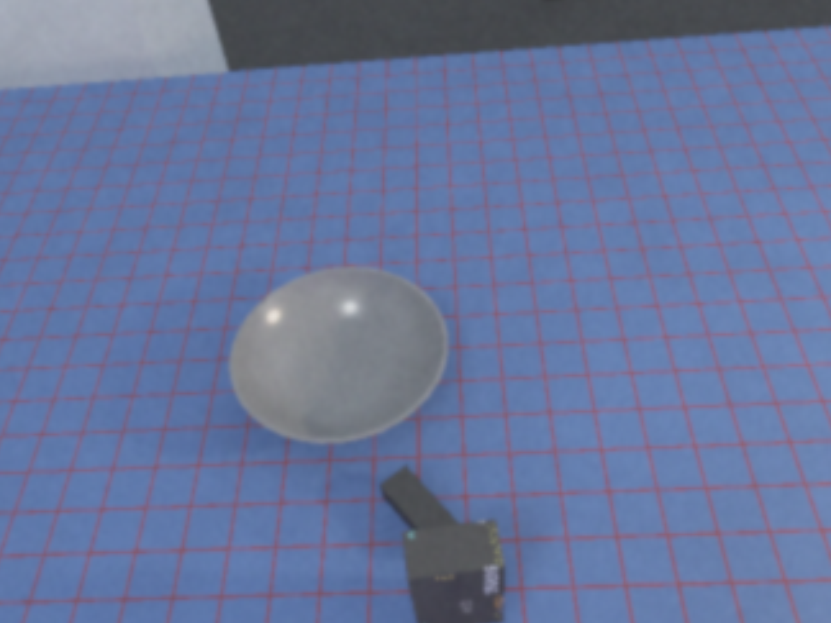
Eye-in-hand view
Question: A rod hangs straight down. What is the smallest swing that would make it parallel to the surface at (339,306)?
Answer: 49°

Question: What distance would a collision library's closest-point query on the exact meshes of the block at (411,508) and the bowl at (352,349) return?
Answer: 2.8 centimeters

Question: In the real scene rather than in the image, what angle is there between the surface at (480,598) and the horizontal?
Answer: 90°

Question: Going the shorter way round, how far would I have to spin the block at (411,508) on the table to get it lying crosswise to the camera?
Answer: 51°

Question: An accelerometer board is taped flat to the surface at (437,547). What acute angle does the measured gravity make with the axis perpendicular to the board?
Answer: 0°

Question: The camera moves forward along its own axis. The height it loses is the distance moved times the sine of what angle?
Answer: 50°

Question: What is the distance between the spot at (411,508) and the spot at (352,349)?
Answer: 15.6 centimeters

